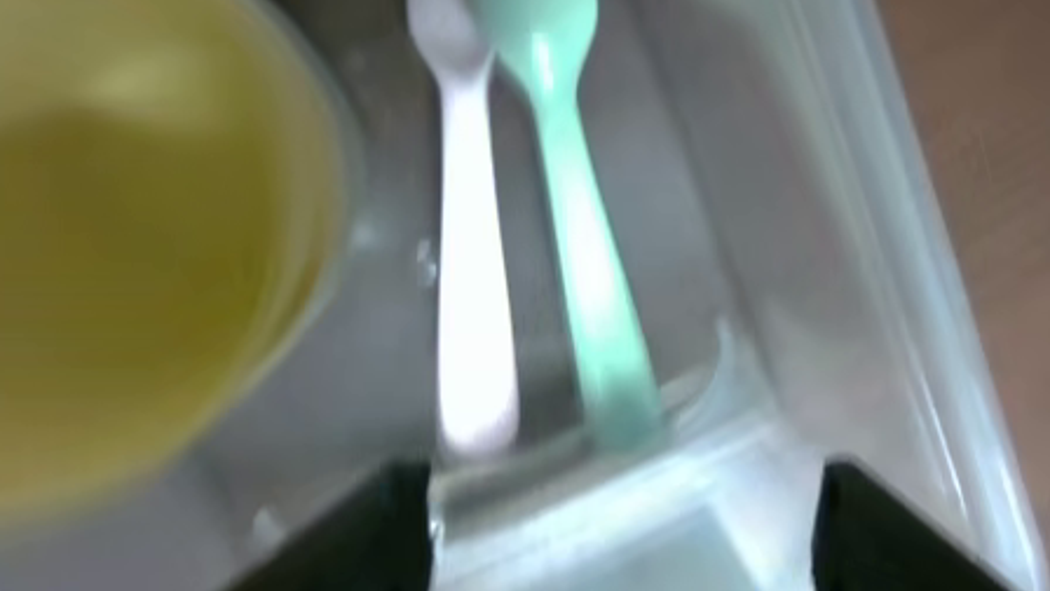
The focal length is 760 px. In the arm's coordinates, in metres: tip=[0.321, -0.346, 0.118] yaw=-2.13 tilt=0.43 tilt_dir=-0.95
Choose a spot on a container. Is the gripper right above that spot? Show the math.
Container: at (762, 179)
Going straight down, the gripper lands at: (530, 319)
Error right in the picture ~ 0.071 m
Error up in the picture ~ 0.042 m
Picture right, in the arm's axes = (cos(yaw), sin(yaw)) = (cos(-2.13), sin(-2.13)) = (-0.531, -0.848)
Picture up, in the arm's axes = (-sin(yaw), cos(yaw)) = (0.848, -0.531)
Move = error right * picture right + error up * picture up = 0.071 * (-0.531, -0.848) + 0.042 * (0.848, -0.531) = (-0.002, -0.083) m
Goal = tip + move = (0.321, -0.346) + (-0.002, -0.083) = (0.319, -0.429) m
Length of the move = sqrt((-0.002)**2 + (-0.083)**2) = 0.083 m
Lined up (within 0.02 m)? 0.083 >= 0.02, so no
